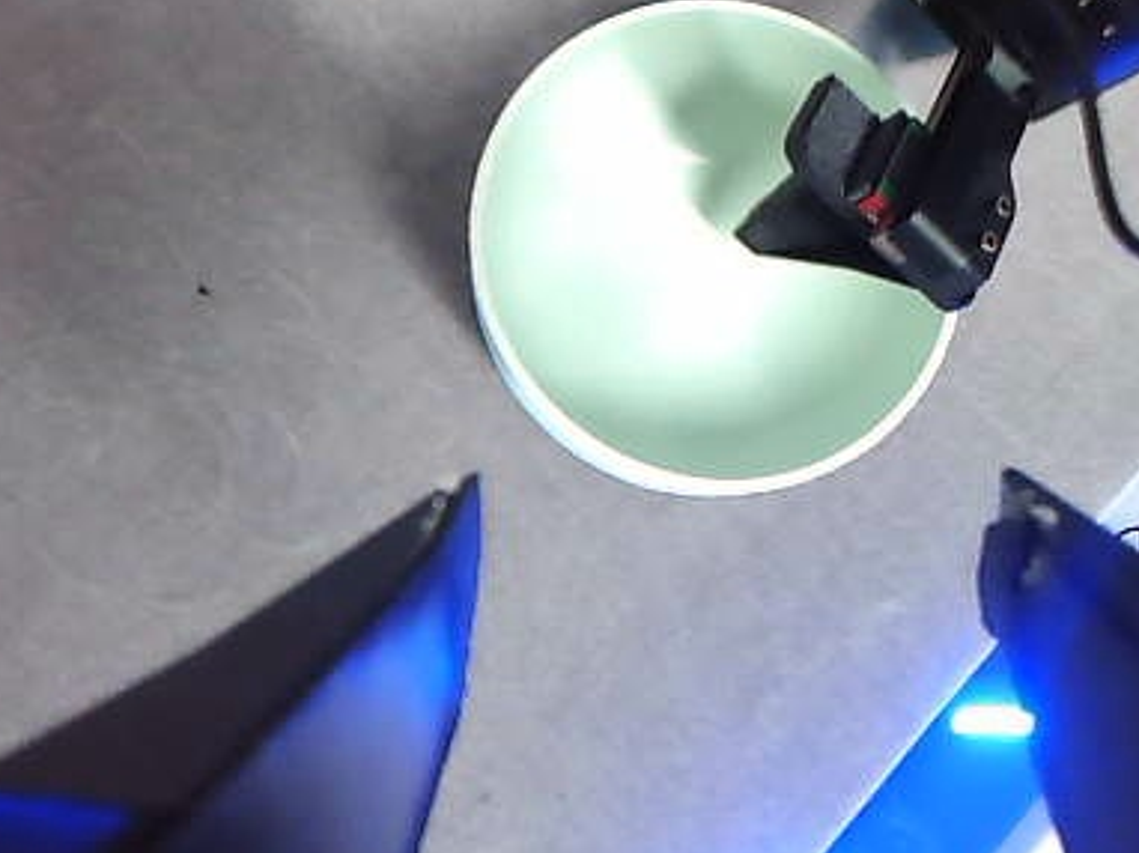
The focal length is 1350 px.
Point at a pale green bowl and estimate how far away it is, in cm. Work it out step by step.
Pixel: (699, 365)
Edges: (637, 10), (760, 489)
Span in the image = √((760 − 637)² + (489 − 10)²) = 495 px
Physical span ≈ 14.2 cm
Depth = focal length × physical span ÷ span in the image = 1350 × 14.2 ÷ 495 = 38.7 cm
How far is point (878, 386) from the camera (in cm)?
38.8
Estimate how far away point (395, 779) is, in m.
0.105
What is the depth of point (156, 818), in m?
0.072
